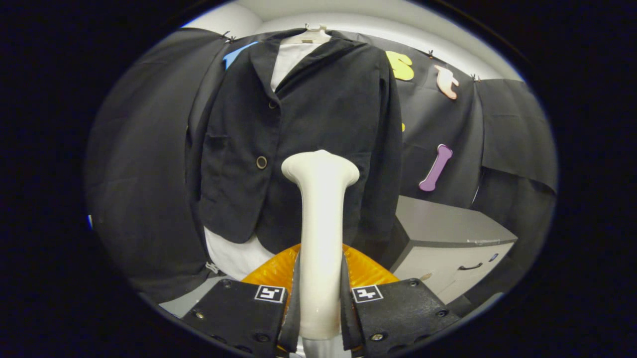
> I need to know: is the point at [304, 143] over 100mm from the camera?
Yes
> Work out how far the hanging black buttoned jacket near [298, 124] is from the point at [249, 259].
342mm
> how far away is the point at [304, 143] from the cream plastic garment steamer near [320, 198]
160mm
